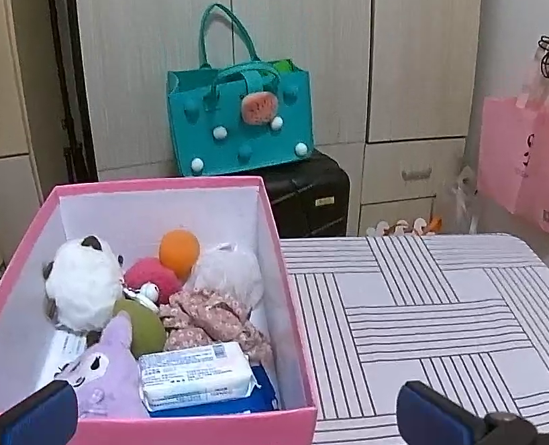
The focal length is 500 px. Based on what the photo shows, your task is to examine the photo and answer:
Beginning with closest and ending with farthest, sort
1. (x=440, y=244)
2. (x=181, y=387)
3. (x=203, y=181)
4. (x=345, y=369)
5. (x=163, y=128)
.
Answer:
(x=181, y=387), (x=345, y=369), (x=203, y=181), (x=440, y=244), (x=163, y=128)

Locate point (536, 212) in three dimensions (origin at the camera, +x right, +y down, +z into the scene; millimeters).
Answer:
(603, -34, 1040)

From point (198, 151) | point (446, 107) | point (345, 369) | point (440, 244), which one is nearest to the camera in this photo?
point (345, 369)

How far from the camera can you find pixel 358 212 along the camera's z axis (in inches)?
56.36

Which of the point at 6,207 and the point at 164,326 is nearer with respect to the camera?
the point at 164,326

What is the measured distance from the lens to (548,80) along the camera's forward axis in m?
1.008

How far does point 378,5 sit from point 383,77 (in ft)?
0.631

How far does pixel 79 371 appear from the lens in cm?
32.0

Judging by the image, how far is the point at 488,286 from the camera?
0.519 m

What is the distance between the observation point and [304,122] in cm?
106.3

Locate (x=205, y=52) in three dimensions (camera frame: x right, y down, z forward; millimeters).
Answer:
(-151, -387, 1081)

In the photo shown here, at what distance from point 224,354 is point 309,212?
759mm

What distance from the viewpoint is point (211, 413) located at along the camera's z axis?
1.098ft

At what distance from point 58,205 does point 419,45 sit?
3.552ft

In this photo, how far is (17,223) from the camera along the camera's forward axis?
1.261 metres

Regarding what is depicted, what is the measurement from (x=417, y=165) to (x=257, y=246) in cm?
103.8

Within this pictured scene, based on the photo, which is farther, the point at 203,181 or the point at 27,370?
the point at 203,181

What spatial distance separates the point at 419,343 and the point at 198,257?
22.5 cm

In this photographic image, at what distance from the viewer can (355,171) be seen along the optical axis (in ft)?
4.484

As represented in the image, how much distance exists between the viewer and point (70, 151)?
1.347 meters

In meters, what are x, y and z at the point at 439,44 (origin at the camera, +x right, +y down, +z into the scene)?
(0.452, -0.487, 1.250)

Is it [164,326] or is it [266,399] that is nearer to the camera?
[266,399]

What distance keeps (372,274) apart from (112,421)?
0.369 m
